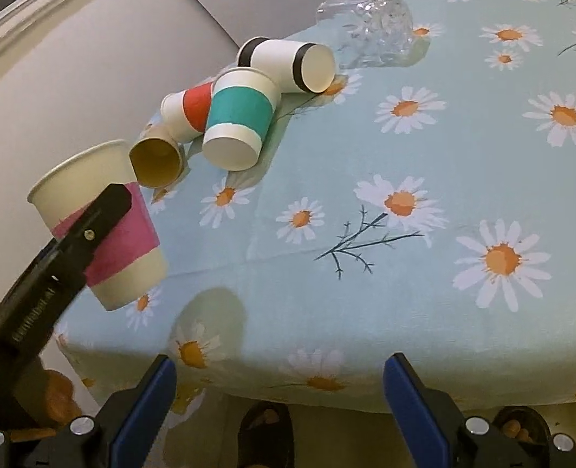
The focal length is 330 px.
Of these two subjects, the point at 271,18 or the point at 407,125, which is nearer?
the point at 407,125

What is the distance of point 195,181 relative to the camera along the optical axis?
1.213ft

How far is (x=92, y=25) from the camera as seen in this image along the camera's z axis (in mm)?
832

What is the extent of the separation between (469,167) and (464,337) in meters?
0.110

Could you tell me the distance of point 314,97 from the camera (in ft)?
1.090

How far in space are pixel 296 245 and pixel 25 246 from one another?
2.422 feet

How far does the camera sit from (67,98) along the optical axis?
0.758 metres

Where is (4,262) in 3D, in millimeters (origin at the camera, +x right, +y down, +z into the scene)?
(-654, 42, 559)

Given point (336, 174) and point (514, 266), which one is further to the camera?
point (336, 174)

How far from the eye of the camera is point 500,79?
21.2 cm

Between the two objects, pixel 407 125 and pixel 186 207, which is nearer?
pixel 407 125

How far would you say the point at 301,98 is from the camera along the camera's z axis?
34.5 cm

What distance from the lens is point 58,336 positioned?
395 mm

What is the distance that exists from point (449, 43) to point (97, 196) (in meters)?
0.340

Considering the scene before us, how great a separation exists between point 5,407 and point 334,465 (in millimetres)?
557

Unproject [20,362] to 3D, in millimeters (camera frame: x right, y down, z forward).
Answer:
(-107, 47, 93)

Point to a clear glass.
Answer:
(368, 27)

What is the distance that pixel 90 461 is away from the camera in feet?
0.183

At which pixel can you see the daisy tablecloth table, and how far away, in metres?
(470,175), 0.187 metres
